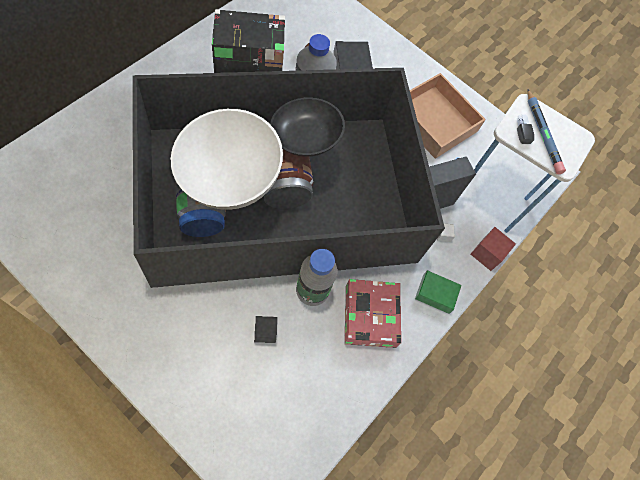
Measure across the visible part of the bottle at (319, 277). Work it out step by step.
Physical size ≈ 4.4 cm
Endpoints: (300, 270), (333, 283)
Size in pixels = √((333 - 300)² + (283 - 270)²) = 35 px
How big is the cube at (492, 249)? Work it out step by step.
Physical size ≈ 5.3 cm
Endpoints: (481, 263), (505, 235)
Size in pixels = √((505 - 481)² + (263 - 235)²) = 37 px
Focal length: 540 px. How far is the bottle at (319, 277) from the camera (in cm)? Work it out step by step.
Distance = focal length × physical size / size in pixels = 540 × 4.4 / 35 = 67.9 cm
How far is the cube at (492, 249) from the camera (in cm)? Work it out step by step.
Distance = focal length × physical size / size in pixels = 540 × 5.3 / 37 = 77.4 cm
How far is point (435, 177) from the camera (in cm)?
74.0
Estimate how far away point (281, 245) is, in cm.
65.5
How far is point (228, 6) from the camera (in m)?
0.947
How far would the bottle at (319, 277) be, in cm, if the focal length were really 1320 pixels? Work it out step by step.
Distance = focal length × physical size / size in pixels = 1320 × 4.4 / 35 = 165.9 cm
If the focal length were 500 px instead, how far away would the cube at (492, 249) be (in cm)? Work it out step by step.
Distance = focal length × physical size / size in pixels = 500 × 5.3 / 37 = 71.6 cm
